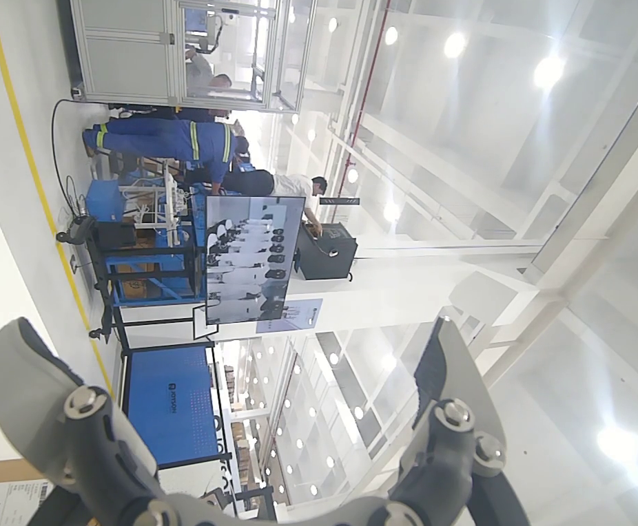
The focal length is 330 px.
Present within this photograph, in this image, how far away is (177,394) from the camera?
344.3 centimetres

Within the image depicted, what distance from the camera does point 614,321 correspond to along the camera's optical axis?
5910 millimetres

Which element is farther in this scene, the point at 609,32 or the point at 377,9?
the point at 377,9

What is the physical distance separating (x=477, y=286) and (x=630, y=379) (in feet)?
10.929

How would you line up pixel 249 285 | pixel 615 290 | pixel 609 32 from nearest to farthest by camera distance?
pixel 249 285
pixel 609 32
pixel 615 290

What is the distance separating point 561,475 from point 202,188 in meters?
8.537

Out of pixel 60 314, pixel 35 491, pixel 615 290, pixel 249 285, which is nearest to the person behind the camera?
pixel 35 491

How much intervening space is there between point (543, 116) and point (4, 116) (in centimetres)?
669.3

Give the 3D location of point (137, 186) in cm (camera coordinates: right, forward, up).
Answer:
(-198.6, 350.6, 85.9)

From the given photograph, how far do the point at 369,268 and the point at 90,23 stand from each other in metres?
3.962

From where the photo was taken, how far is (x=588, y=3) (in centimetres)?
477.5

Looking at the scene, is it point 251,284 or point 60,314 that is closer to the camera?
point 60,314

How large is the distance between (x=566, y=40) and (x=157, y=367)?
7071mm

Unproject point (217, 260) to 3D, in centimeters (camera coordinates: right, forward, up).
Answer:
(-89.1, 285.1, 2.6)

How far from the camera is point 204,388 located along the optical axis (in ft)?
11.768

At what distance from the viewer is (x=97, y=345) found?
9.011ft

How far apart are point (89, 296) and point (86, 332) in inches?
13.24

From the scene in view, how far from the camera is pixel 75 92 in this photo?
265.9 centimetres

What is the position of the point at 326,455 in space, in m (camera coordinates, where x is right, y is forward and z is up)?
(0.187, 6.486, -4.005)

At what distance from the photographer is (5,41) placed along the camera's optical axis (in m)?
1.568

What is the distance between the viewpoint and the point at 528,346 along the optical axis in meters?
6.244

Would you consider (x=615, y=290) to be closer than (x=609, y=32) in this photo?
No

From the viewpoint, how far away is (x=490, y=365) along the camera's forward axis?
655.9 centimetres
